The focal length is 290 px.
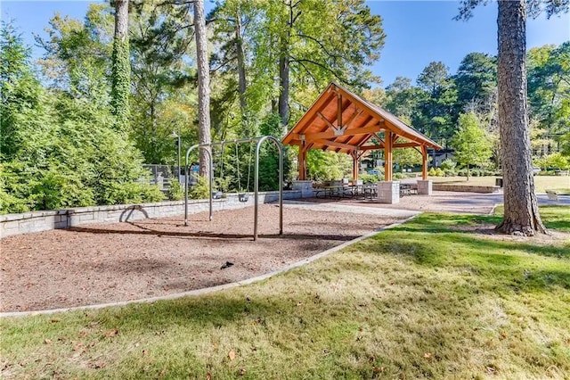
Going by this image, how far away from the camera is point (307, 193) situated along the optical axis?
49.2 feet

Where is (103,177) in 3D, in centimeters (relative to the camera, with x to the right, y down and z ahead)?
(-513, -37, 826)

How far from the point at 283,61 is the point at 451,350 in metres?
18.3

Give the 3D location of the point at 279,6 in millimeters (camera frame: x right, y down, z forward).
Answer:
(-336, -10625, 16938)

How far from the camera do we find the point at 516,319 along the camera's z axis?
9.18ft

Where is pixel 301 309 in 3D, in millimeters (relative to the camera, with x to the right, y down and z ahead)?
(167, 1212, 2953)

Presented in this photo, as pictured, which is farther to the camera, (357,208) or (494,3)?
(357,208)

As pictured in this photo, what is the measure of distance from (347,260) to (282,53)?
15603mm

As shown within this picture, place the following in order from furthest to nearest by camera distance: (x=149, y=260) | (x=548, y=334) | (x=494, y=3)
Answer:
(x=494, y=3)
(x=149, y=260)
(x=548, y=334)

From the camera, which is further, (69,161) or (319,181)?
(319,181)

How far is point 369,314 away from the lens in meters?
2.88

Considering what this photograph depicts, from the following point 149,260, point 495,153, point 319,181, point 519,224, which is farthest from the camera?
point 495,153

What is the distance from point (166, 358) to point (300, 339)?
3.46 ft

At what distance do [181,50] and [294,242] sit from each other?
18561 mm

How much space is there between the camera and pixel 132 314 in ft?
9.29

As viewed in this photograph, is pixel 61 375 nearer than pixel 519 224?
Yes

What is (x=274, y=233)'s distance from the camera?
6801 mm

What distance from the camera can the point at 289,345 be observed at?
7.77 ft

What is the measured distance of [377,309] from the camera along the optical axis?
117 inches

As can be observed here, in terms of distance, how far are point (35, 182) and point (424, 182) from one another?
1716cm

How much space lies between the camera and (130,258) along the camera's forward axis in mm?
4848

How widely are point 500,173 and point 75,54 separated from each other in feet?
132

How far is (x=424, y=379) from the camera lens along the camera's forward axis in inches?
80.0
